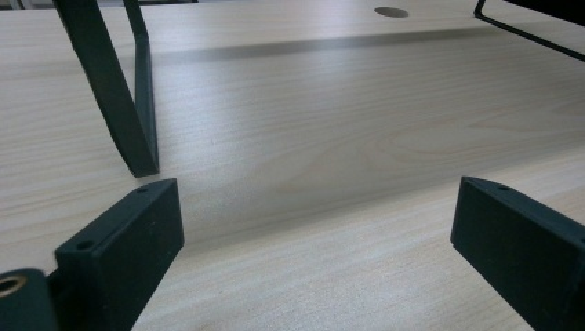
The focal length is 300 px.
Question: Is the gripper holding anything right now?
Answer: No, there is nothing between the gripper's fingers.

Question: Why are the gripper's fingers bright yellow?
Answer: The gripper's fingers aren't yellow; they are dark, close to black.

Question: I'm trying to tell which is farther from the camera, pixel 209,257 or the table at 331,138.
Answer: The table at 331,138 is further away.

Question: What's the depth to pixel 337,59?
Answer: Close to 32.3 centimetres.

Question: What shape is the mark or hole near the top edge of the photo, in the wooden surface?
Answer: It is round, and looks like an oval from this angle.

